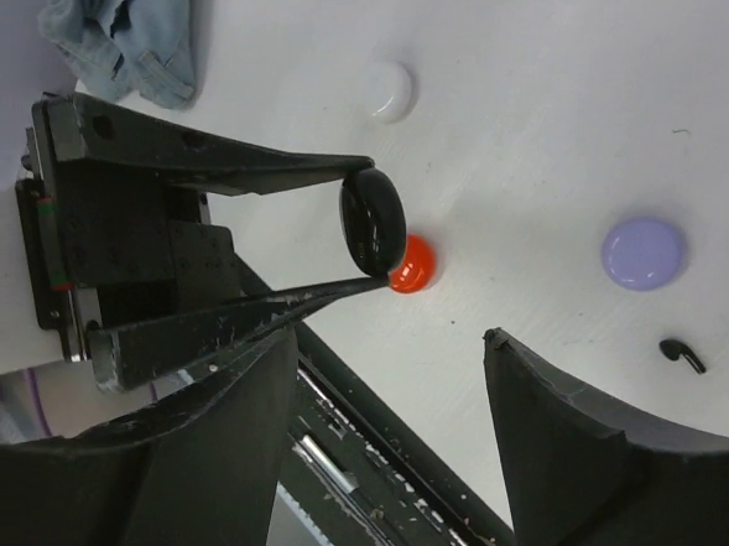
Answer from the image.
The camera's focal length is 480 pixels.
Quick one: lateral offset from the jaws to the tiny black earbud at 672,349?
186mm to the right

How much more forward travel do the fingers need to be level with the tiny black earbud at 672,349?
Around 84mm

